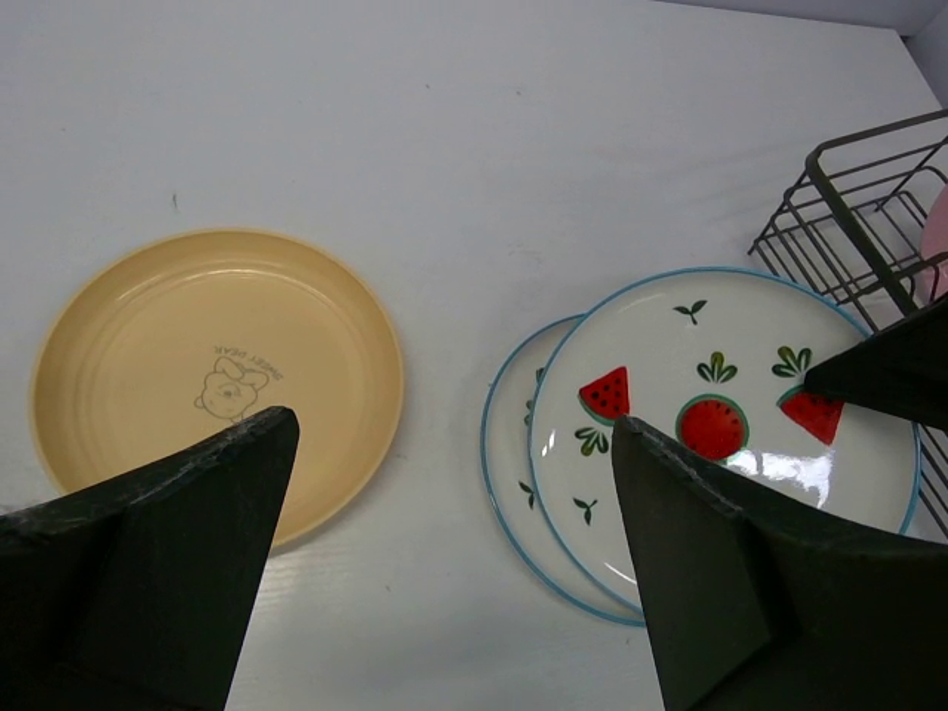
Question: Starting at the middle of the photo, does the path to the yellow plate at x=212, y=326 head away from or towards the right border?
Answer: away from

Question: Suppose a robot must pull the yellow plate at x=212, y=326, not push it, so it ends up further off-centre in the image. Which side of the yellow plate at x=212, y=326 should the gripper hold, left or right?
Answer: left

